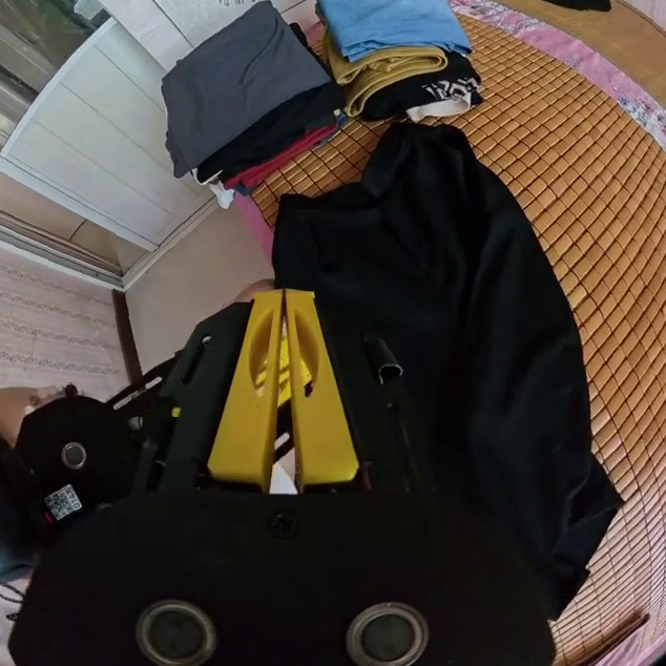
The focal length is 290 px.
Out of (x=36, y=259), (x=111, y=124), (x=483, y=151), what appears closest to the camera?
(x=483, y=151)

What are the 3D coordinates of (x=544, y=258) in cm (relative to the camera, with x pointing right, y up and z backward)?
(29.9, 9.0, -35.1)

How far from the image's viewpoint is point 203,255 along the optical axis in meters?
1.178

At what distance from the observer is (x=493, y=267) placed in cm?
35.0

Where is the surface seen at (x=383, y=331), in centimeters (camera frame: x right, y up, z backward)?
(6.7, 0.1, -38.8)

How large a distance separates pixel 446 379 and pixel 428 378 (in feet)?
0.078

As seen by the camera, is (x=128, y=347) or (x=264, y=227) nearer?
(x=264, y=227)

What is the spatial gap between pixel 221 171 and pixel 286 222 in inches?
6.18

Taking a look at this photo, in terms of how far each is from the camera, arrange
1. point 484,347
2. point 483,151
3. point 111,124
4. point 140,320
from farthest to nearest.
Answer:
point 140,320 > point 111,124 > point 483,151 > point 484,347

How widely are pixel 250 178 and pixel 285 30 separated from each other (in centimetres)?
28.2

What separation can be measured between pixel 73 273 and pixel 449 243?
148.0 centimetres

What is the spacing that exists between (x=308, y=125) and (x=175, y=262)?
1.063 metres

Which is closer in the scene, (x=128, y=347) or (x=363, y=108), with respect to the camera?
(x=363, y=108)

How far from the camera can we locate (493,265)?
350mm

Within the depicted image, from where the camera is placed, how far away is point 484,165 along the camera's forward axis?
1.263 ft

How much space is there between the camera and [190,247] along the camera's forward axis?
1204 mm

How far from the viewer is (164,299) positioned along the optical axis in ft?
3.931

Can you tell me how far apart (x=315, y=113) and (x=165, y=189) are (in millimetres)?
980

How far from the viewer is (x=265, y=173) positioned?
483 mm

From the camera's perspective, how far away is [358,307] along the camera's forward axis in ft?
1.305

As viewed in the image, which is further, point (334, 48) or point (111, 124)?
point (111, 124)

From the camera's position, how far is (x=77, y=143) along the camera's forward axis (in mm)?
612

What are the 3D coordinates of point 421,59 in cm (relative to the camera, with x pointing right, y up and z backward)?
(16.8, 42.8, -33.9)
